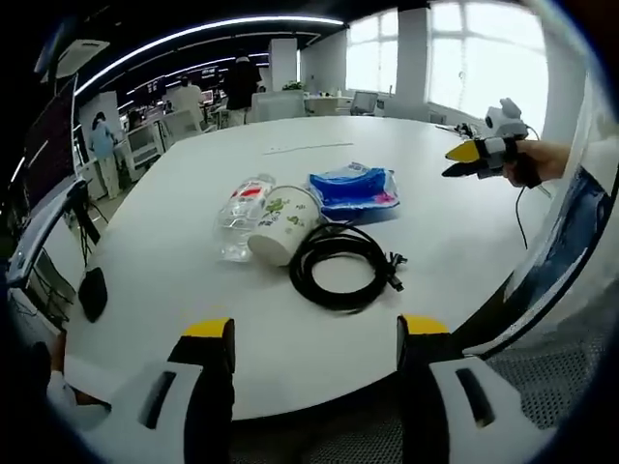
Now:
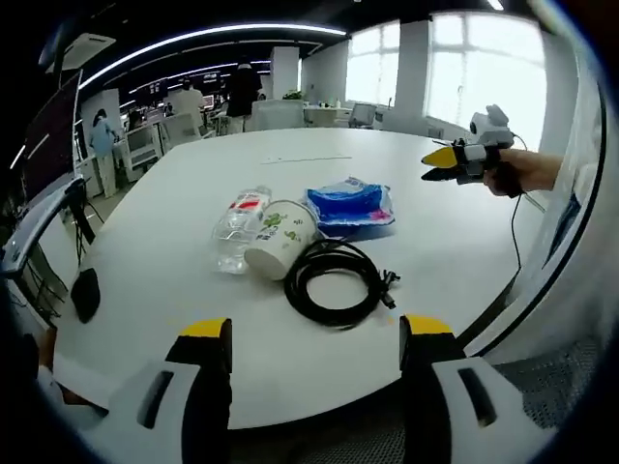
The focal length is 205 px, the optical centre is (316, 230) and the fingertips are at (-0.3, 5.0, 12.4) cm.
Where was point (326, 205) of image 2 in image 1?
[329, 189]
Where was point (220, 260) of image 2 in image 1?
[223, 248]
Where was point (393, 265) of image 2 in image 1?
[399, 247]
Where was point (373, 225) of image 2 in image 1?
[378, 208]
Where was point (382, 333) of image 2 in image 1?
[390, 316]
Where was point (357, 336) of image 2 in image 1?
[363, 321]
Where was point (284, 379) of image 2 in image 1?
[289, 368]
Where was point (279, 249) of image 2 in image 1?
[282, 235]
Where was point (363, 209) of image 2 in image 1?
[366, 192]
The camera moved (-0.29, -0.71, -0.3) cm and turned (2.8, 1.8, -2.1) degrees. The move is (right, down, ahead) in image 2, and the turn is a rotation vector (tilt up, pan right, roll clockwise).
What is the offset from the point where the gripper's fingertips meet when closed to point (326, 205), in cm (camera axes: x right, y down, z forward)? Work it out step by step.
In image 1: (329, 189)
Lens distortion: small
With the camera's turn undone = (329, 189) rotated by (-2.8, -1.8, 2.1) degrees = (324, 200)
Disparity in y = 200 − 205 = -5 px, too small to triangulate
Depth ≈ 31.1 cm
Right of the camera ≈ 1.7 cm
Down from the camera ≈ -3.8 cm
Offset = (right, down, depth) − fingertips = (1.7, -3.8, 31.1) − (-0.3, 5.0, 12.4) = (2.0, -8.8, 18.7) cm
Between the fingers? no
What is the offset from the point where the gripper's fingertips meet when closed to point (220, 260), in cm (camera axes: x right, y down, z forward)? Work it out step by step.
In image 1: (223, 248)
Lens distortion: small
With the camera's turn undone = (223, 248) rotated by (-2.8, -1.8, 2.1) degrees = (214, 255)
Disparity in x = 214 − 220 = -6 px, too small to triangulate
Depth ≈ 24.4 cm
Right of the camera ≈ -12.5 cm
Down from the camera ≈ 4.0 cm
Offset = (right, down, depth) − fingertips = (-12.5, 4.0, 24.4) − (-0.3, 5.0, 12.4) = (-12.2, -1.0, 12.0) cm
Between the fingers? no
